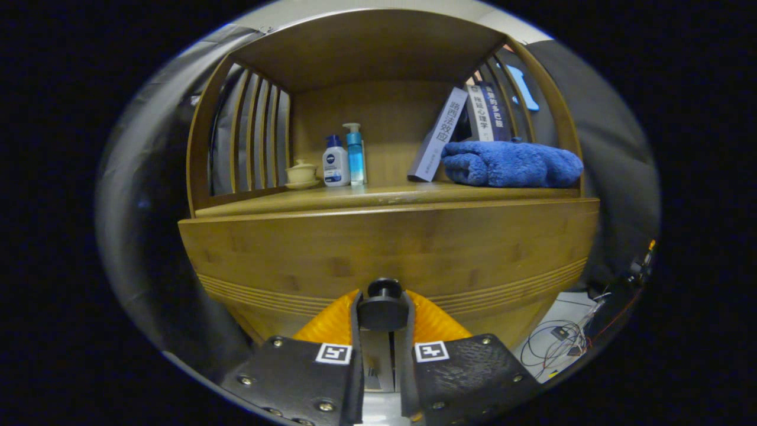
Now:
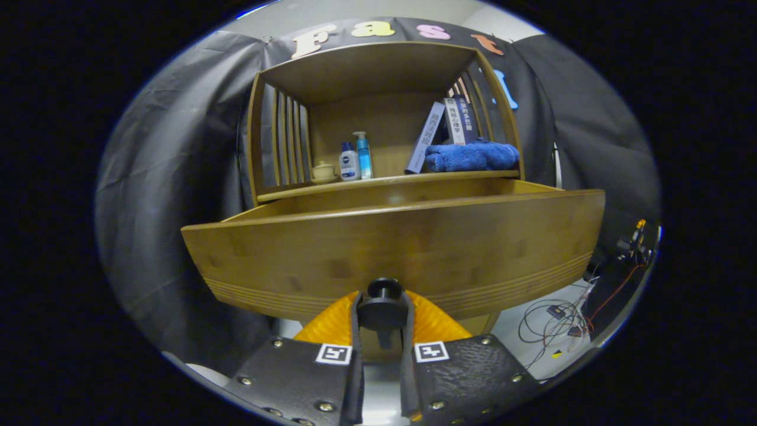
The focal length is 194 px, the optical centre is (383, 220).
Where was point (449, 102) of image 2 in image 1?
[473, 90]
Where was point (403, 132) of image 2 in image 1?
[409, 126]
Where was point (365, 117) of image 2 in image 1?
[362, 108]
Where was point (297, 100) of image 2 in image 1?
[277, 86]
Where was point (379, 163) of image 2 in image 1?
[376, 165]
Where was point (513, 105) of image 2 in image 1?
[533, 107]
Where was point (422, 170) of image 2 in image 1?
[435, 178]
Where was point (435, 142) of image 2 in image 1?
[455, 139]
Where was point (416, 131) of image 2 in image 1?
[427, 125]
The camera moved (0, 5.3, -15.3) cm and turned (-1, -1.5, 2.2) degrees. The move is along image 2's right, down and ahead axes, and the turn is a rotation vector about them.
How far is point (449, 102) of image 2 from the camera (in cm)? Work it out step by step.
In image 1: (473, 90)
Lens distortion: too large to triangulate
Estimated depth ≈ 42.5 cm
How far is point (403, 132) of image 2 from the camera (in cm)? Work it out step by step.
In image 1: (409, 126)
Lens distortion: too large to triangulate
Estimated depth ≈ 61.4 cm
